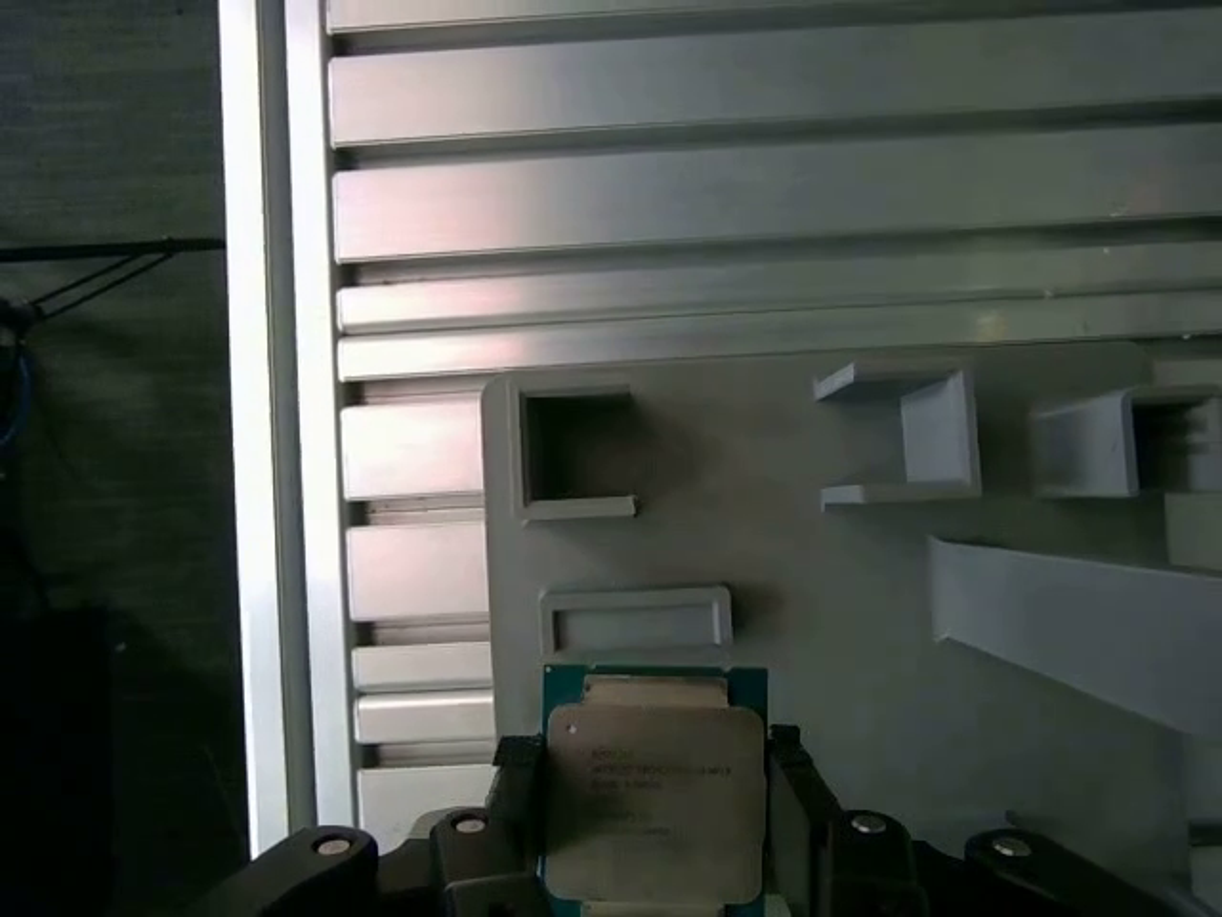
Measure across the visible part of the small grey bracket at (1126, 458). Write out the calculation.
Real span: about 3.0 cm
Opposite edges: (1126, 388), (1126, 497)
Span in the image = 497 - 388 = 109 px
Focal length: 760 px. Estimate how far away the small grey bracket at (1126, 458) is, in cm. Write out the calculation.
Distance from the camera = focal length * real span / span in the image = 760 * 3.0 / 109 = 20.9 cm
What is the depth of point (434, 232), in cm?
25.4
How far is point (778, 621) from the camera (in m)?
0.241
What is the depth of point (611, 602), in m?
0.231
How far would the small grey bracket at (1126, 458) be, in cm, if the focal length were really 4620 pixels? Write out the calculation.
Distance from the camera = focal length * real span / span in the image = 4620 * 3.0 / 109 = 127.2 cm
